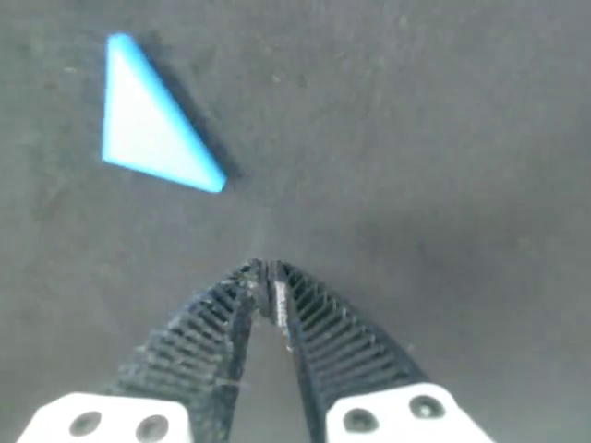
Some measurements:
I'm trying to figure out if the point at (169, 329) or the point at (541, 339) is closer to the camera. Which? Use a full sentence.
Of the point at (169, 329) and the point at (541, 339), the shallower in depth is the point at (169, 329).
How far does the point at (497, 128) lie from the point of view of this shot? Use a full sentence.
The picture puts the point at (497, 128) at a depth of 12.2 centimeters.
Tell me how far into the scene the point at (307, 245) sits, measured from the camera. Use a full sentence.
Along the camera's viewing axis, the point at (307, 245) is 14.6 centimeters out.
